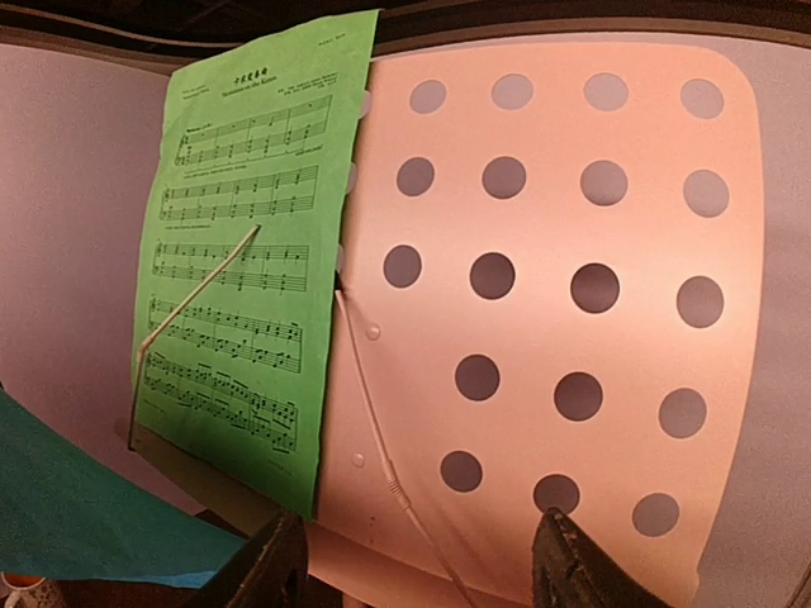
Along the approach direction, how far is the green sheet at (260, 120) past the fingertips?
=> Roughly 208 mm.
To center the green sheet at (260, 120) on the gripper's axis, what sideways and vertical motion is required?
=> You'd move 98 mm to the left and 93 mm up.
